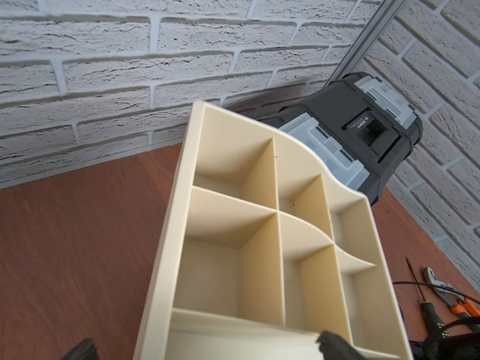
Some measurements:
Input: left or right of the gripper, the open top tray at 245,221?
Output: right
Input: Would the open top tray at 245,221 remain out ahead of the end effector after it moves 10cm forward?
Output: no
